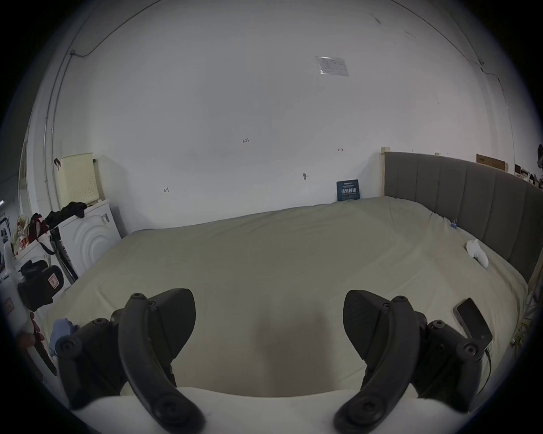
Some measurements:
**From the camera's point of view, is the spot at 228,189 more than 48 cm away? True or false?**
True.

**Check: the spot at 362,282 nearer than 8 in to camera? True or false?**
False.

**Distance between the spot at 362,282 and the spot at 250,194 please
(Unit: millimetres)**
Estimated: 844 mm.

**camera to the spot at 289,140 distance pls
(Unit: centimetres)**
Looks like 93.2 cm.

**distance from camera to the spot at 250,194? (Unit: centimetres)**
103.9 cm or so.

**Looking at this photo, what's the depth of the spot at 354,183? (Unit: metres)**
The spot at 354,183 sits about 1.035 m away.

